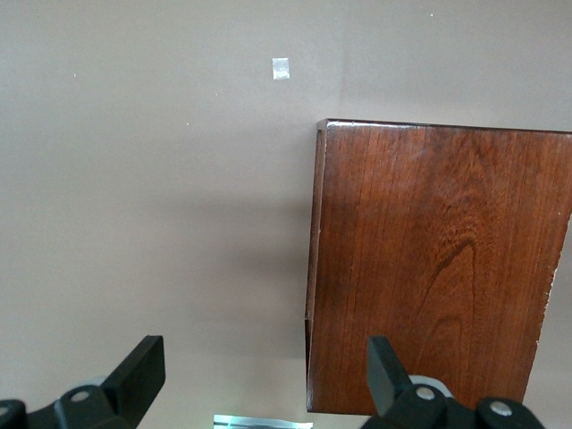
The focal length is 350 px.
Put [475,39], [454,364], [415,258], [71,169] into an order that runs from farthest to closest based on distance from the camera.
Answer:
[71,169] → [475,39] → [454,364] → [415,258]

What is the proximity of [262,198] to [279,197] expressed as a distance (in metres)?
0.028

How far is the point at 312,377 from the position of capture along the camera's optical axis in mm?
408

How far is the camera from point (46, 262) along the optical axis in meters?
0.603

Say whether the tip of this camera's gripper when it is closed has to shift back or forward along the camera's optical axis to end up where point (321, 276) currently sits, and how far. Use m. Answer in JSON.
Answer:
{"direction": "forward", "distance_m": 0.211}

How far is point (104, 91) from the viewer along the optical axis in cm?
53.0

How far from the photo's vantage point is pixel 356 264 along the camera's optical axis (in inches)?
14.59

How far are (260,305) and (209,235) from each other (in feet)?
0.502

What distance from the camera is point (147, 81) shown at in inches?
20.66

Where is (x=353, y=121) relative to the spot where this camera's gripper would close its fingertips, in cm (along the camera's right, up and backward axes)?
(7.3, 15.7, -17.2)

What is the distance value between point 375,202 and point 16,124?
0.571 m

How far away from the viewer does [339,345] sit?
396 mm

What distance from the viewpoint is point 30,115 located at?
0.542 meters

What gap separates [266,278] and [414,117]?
0.354 m

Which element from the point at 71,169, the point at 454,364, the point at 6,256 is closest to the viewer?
the point at 454,364

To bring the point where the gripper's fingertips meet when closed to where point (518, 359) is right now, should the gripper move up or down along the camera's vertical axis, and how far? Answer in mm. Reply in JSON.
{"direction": "down", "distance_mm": 101}

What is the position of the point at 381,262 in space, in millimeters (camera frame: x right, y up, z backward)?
(98, -47, -369)

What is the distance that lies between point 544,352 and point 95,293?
81.9 cm

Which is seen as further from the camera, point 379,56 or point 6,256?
point 6,256

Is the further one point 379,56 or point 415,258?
point 379,56

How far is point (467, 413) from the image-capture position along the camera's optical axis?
4.04 inches

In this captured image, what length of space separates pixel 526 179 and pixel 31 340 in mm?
825

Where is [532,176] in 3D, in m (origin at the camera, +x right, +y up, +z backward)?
(0.244, 0.042, -0.343)

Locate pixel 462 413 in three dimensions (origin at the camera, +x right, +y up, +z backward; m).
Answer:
(0.052, -0.058, -0.103)

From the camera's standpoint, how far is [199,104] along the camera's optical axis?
0.532 m

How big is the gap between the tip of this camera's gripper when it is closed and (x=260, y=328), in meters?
0.482

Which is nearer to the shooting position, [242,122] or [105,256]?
[242,122]
